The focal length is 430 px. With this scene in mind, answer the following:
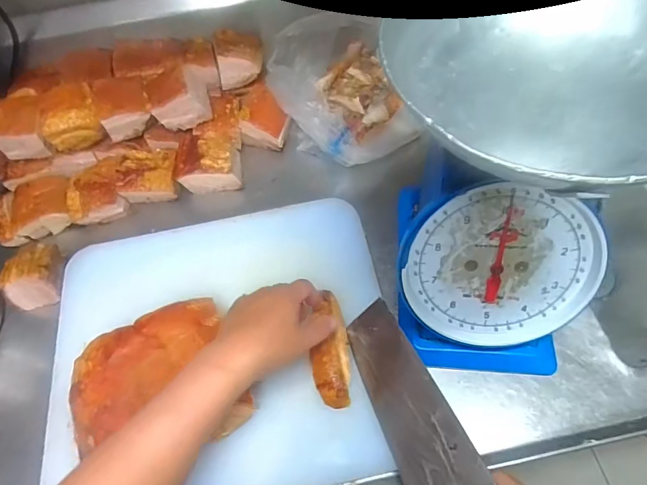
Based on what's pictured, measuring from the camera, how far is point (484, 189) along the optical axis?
40.9 centimetres

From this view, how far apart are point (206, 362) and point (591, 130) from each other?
361 mm

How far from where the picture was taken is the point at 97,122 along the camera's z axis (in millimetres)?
622

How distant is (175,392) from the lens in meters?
0.335

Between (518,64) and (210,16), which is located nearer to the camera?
(518,64)

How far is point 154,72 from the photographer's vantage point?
65.0 cm

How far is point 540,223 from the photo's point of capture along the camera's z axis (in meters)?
0.420

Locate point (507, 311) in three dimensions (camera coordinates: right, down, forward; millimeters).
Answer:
(202, 76, 472)

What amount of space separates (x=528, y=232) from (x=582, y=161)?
118mm

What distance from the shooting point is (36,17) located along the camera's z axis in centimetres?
66.4

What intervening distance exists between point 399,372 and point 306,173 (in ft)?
1.227

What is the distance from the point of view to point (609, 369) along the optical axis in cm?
49.3

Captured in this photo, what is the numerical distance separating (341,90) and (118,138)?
35.8 centimetres

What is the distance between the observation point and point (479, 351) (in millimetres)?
510

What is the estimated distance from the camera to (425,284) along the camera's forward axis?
1.534 ft

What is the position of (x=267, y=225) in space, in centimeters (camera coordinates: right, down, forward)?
(-7.6, -2.3, 58.5)

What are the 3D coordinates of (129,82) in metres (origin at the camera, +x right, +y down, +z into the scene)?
(-0.292, -0.241, 0.650)

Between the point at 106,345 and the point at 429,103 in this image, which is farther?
the point at 106,345

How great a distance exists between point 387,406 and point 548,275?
21.7 cm

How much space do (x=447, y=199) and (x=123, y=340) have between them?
360 millimetres

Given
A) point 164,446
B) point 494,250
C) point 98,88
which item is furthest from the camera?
point 98,88

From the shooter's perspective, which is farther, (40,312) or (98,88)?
(98,88)

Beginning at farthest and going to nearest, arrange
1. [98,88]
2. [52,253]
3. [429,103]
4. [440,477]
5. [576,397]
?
[98,88] → [52,253] → [576,397] → [440,477] → [429,103]
